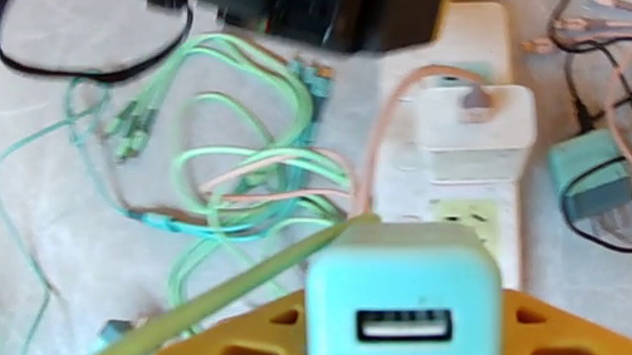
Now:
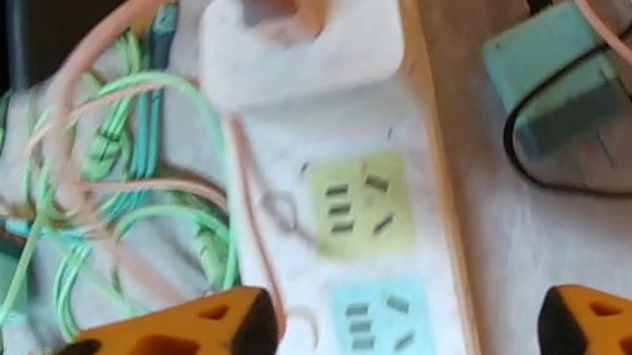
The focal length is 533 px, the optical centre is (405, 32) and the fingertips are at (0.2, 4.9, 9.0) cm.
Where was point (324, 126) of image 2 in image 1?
[456, 177]
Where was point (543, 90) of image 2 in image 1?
[583, 178]
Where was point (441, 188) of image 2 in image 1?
[517, 227]
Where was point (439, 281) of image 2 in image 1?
[508, 284]
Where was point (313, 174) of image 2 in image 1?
[440, 206]
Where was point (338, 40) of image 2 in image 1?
[500, 124]
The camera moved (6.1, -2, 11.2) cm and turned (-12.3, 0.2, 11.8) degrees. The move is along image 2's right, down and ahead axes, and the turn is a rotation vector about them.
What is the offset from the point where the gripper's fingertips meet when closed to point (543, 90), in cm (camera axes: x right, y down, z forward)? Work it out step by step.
In image 1: (583, 178)
Lens distortion: too large to triangulate
Depth ≈ 16.7 cm
Right of the camera ≈ 4.5 cm
Down from the camera ≈ 1.9 cm
From the fingertips = (right, down, depth) - fingertips = (4.5, 1.9, 16.7) - (0.2, 4.9, 9.0) = (4.3, -3.0, 7.7) cm
Between the fingers? no
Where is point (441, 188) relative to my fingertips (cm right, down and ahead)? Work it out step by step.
In image 1: (517, 227)
Lens distortion: too large to triangulate
Depth ≈ 16.8 cm
Right of the camera ≈ 1.2 cm
Down from the camera ≈ 5.1 cm
From the fingertips = (right, down, depth) - fingertips = (1.2, 5.1, 16.8) - (0.2, 4.9, 9.0) = (1.0, 0.2, 7.8) cm
Between the fingers? no
